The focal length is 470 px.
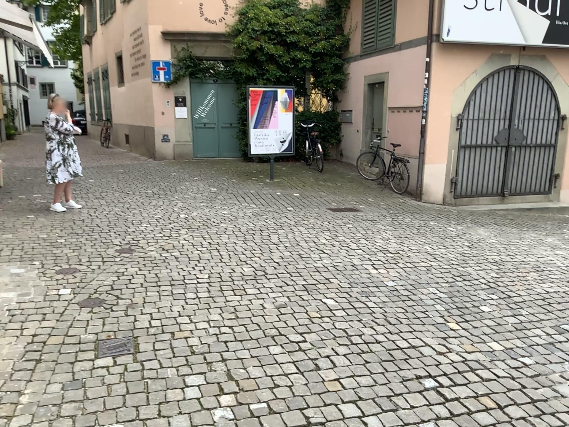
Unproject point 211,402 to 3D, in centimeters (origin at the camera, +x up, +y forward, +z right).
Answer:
(-96, 241, -35)

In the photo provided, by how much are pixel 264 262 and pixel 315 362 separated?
204 centimetres

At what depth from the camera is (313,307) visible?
3.74m

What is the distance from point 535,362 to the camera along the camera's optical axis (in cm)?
308

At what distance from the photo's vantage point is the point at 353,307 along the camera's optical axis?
3.79m

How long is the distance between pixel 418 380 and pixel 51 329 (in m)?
2.37

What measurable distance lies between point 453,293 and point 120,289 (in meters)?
2.91

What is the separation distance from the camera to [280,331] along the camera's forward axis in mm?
3273

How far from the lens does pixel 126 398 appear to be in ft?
7.95

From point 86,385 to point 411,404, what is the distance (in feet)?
5.68

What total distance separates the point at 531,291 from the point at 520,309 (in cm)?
56

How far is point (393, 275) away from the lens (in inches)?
183

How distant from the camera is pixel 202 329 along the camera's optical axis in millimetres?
3244

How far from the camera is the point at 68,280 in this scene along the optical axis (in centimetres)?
406

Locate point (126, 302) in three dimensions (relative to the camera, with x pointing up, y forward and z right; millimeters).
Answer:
(-686, 3654, -1184)

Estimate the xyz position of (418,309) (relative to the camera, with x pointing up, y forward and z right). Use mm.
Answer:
(-775, 3842, 1123)

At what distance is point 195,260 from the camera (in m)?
4.78
